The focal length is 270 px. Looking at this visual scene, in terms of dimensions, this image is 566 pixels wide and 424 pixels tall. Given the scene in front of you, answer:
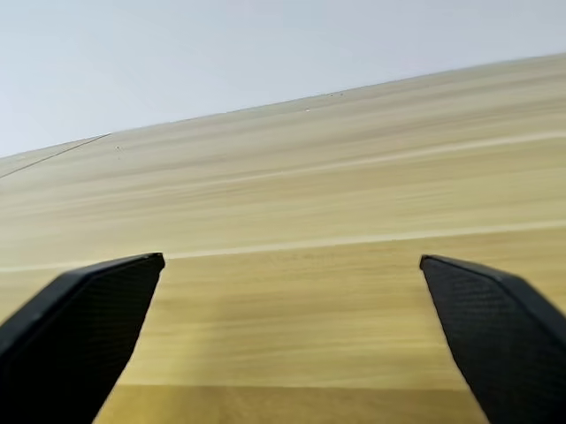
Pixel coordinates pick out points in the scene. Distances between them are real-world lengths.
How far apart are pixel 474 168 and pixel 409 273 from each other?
0.125 m

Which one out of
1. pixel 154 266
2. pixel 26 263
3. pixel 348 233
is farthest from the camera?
pixel 26 263

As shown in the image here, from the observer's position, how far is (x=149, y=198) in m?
0.266

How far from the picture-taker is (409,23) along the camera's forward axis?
428 millimetres

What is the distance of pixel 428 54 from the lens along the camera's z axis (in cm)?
45.1

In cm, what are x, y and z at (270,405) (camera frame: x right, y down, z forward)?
(-0.6, 6.1, 9.4)

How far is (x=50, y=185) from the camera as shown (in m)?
0.366

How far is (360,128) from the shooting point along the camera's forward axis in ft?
1.054

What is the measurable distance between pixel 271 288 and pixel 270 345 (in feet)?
0.103

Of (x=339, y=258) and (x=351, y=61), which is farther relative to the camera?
(x=351, y=61)

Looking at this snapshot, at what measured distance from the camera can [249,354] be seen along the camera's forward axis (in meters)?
0.111

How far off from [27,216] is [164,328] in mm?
276

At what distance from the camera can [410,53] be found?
45.2 centimetres

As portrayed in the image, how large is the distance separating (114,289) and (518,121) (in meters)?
0.342

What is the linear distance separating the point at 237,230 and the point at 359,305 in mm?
103

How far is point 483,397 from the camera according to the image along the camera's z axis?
67mm

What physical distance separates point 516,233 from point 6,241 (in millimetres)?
391

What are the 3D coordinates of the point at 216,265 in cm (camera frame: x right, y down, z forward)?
(-4.2, 2.2, 16.0)

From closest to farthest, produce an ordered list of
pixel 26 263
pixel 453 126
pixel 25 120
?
pixel 26 263 → pixel 453 126 → pixel 25 120

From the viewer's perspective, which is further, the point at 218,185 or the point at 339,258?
the point at 218,185

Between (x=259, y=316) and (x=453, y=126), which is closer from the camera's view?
(x=259, y=316)

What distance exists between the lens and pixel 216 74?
0.495 m

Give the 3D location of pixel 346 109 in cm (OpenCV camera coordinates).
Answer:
(8.9, -18.0, 39.9)
